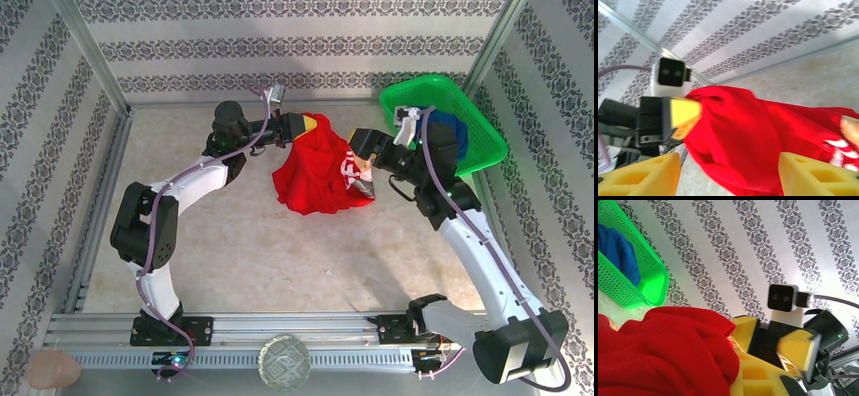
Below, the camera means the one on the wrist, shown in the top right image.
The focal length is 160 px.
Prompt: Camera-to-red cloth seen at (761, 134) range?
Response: 18 cm

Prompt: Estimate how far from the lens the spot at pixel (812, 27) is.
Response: 48 cm

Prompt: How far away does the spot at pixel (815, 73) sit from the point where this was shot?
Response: 48 cm

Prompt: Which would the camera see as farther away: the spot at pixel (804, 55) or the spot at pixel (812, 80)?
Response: the spot at pixel (804, 55)

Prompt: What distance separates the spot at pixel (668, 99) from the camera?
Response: 19 cm

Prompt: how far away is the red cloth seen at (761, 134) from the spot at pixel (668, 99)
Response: 12 cm

